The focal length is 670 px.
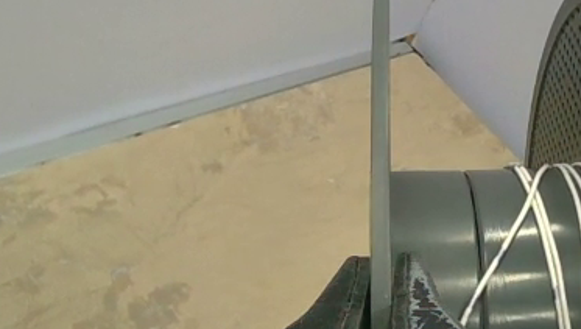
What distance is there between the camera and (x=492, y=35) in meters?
0.941

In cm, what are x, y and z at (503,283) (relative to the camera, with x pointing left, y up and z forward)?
(-4.9, -2.7, 14.7)

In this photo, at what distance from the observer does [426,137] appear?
895 millimetres

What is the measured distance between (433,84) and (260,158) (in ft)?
1.065

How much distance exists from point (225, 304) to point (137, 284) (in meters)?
0.081

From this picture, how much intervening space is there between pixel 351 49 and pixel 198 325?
1.610 feet

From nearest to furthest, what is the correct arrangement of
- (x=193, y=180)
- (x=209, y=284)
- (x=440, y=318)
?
(x=440, y=318) → (x=209, y=284) → (x=193, y=180)

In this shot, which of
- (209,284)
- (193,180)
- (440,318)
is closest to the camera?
(440,318)

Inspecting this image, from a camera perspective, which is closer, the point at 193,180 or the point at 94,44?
the point at 94,44

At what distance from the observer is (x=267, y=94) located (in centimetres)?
87.2

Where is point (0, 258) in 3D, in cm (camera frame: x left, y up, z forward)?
(24.5, -8.1, 64.0)

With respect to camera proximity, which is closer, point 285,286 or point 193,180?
point 285,286

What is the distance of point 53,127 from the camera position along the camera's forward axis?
74.7cm

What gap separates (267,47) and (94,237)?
32.0 cm

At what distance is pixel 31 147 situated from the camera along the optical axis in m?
0.729

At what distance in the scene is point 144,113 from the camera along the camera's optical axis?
2.623 ft

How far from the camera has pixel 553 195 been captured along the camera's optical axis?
15.7 cm

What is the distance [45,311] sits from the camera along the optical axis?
618 mm

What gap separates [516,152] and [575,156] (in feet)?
2.685

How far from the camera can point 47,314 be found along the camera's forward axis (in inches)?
24.26

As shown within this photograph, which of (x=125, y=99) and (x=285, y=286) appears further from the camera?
(x=125, y=99)

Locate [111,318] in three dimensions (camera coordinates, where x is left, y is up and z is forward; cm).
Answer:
(15.2, -13.5, 62.8)

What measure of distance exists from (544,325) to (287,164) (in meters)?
0.659
